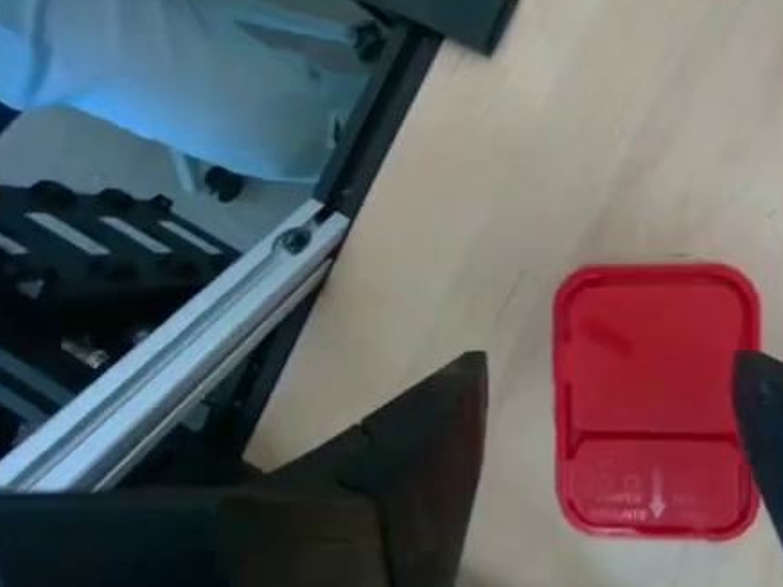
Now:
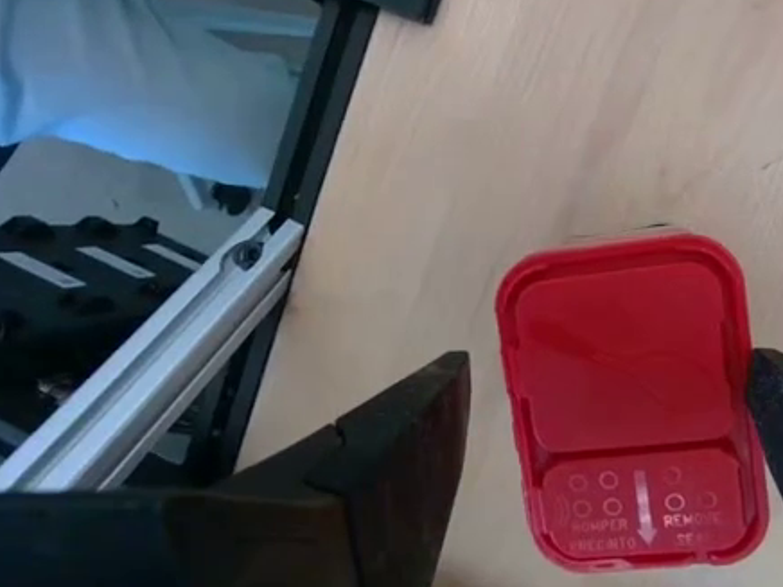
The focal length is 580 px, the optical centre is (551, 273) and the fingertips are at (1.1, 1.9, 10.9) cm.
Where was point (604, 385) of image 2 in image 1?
[638, 379]
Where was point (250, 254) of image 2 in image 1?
[297, 240]
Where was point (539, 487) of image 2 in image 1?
[571, 459]
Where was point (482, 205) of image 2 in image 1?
[516, 219]
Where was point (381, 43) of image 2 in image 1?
[443, 67]
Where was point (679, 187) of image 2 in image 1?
[694, 224]
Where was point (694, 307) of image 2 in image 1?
[718, 324]
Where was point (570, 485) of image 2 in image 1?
[597, 460]
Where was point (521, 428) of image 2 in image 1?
[562, 408]
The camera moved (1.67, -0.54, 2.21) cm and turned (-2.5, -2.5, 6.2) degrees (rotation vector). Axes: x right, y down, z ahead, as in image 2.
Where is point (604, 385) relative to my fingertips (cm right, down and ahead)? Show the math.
In image 1: (638, 379)
Lens distortion: small
With the camera's turn undone = (638, 379) rotated by (2.5, 2.5, -6.2) degrees = (673, 342)
Parallax in x = 673 - 604 = 69 px
Pixels from centre = 673 - 551 = 122 px
Depth = (focal length * move right - pixels from centre * move ahead) / parallax = (580 * 1.67 - 122 * 2.21) / 69 = (968.6 - 269.62) / 69 = 698.98 / 69 = 10.1 cm
Right of the camera = (x - centre x) * depth / focal length = (604 - 551) * 10.1 / 580 = 0.9 cm
Down from the camera = (y - centre y) * depth / focal length = (385 - 273) * 10.1 / 580 = 2.0 cm
From the fingertips = (right, down, depth) - fingertips = (0.9, 2.0, 10.1) - (1.1, 1.9, 10.9) = (-0.2, 0.1, -0.8) cm
Between the fingers? yes
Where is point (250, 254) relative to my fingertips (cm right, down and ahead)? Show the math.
In image 1: (297, 240)
Lens distortion: small
With the camera's turn undone = (297, 240) rotated by (2.5, 2.5, -6.2) degrees = (323, 241)
Parallax in x = 323 - 250 = 73 px
Pixels from centre = 323 - 551 = -228 px
Depth = (focal length * move right - pixels from centre * move ahead) / parallax = (580 * 1.67 - (-228) * 2.21) / 73 = (968.6 - (-503.88)) / 73 = 1472.48 / 73 = 20.2 cm
Right of the camera = (x - centre x) * depth / focal length = (250 - 551) * 20.2 / 580 = -10.5 cm
Down from the camera = (y - centre y) * depth / focal length = (254 - 273) * 20.2 / 580 = -0.7 cm
From the fingertips = (right, down, depth) - fingertips = (-10.5, -0.7, 20.2) - (1.1, 1.9, 10.9) = (-11.6, -2.6, 9.3) cm
Between the fingers? no
